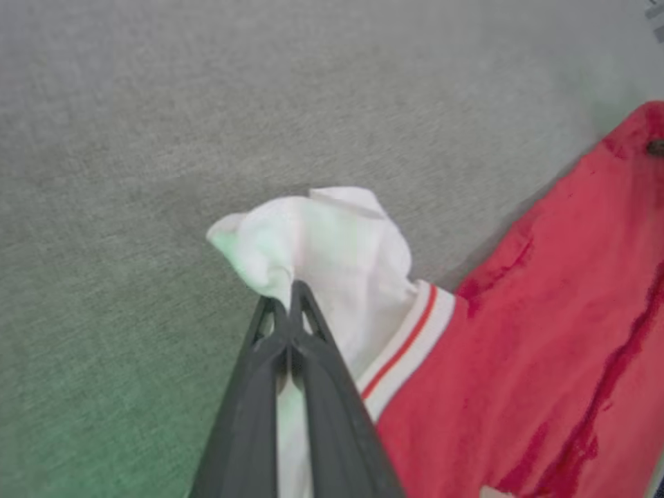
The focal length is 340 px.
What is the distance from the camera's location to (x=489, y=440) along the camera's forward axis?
169 mm

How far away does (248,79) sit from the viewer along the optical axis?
0.169 m

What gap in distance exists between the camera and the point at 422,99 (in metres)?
0.220

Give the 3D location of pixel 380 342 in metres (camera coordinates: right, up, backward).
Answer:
(0.017, -0.035, -0.133)

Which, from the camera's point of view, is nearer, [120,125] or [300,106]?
[120,125]

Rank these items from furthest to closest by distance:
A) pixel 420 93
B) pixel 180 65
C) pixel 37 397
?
pixel 420 93 > pixel 180 65 > pixel 37 397

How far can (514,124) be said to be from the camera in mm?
247

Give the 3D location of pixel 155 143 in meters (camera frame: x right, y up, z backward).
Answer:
(-0.077, 0.047, -0.140)

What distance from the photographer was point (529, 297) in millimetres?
208

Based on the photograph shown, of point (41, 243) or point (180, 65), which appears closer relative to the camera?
point (41, 243)

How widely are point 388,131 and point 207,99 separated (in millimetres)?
105

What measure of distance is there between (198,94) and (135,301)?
3.98 inches

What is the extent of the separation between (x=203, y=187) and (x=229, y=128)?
0.115ft

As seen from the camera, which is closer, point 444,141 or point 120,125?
point 120,125

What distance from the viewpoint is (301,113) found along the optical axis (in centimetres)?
18.1

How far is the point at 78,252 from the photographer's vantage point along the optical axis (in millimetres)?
117

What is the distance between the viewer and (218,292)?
0.464ft

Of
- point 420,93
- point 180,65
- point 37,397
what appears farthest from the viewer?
point 420,93

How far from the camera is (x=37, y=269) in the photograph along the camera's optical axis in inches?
4.29

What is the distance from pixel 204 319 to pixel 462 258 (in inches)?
6.01

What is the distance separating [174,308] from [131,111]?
88 mm

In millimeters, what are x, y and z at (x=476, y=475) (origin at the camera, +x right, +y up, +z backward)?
(64, -102, -163)

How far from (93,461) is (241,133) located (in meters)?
0.146
